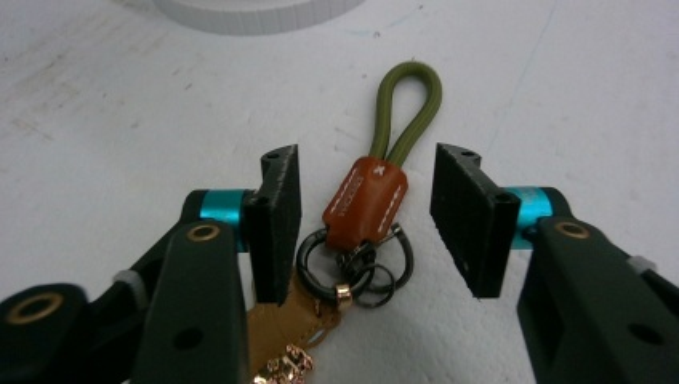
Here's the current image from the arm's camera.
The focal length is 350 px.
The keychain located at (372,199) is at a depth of 12.5 cm.
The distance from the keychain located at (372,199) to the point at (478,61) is 10.5 cm.
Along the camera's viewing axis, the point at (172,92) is 17.9 cm out.
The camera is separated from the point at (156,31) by 20.5 cm.
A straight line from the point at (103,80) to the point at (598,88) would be 25.1 cm long.
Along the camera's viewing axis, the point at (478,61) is 17.7 cm out.
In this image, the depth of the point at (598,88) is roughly 16.3 cm.
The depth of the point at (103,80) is 18.6 cm.
